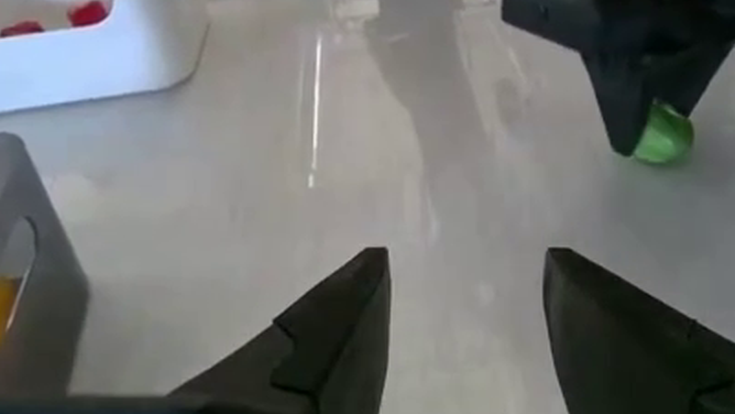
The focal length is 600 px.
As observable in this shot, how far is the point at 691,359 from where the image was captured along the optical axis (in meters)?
0.063

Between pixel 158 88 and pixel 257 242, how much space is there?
182 millimetres

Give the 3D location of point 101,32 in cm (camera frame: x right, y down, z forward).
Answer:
(-16.7, -11.1, 38.4)

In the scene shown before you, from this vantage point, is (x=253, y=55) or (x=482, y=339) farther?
(x=253, y=55)

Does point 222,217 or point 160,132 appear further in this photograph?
point 160,132

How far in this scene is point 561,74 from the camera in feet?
1.239

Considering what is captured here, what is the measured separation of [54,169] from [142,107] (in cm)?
7.0

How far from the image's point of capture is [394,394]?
23.8 centimetres

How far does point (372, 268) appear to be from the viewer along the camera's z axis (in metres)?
0.095

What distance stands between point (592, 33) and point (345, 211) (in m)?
0.156

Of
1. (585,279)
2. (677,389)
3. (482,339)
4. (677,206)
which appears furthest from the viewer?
(677,206)

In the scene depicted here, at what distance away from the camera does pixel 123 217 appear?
33.9 cm

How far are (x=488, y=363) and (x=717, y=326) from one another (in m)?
0.096

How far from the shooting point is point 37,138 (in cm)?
40.8

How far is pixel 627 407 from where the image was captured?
0.237ft

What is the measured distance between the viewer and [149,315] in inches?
11.26

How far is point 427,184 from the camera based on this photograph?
12.69 inches

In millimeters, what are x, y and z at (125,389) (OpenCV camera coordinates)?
(-100, 76, 261)

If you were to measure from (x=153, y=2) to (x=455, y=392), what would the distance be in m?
0.313

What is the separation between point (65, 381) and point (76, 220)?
10.7 centimetres

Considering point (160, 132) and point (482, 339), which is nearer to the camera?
point (482, 339)

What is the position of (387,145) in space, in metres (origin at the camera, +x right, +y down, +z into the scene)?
(0.013, -0.037, 0.351)

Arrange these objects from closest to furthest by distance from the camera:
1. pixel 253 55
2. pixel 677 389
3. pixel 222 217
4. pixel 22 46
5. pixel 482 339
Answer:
pixel 677 389 < pixel 482 339 < pixel 222 217 < pixel 22 46 < pixel 253 55
